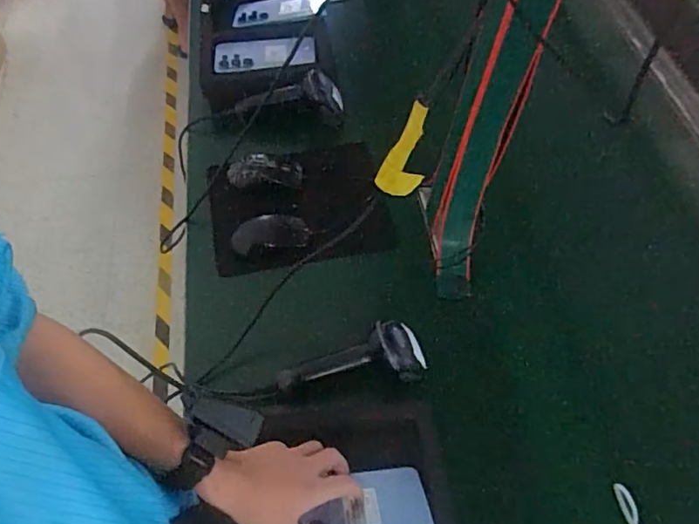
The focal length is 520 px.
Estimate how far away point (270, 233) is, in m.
0.716
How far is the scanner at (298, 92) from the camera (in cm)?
84.5
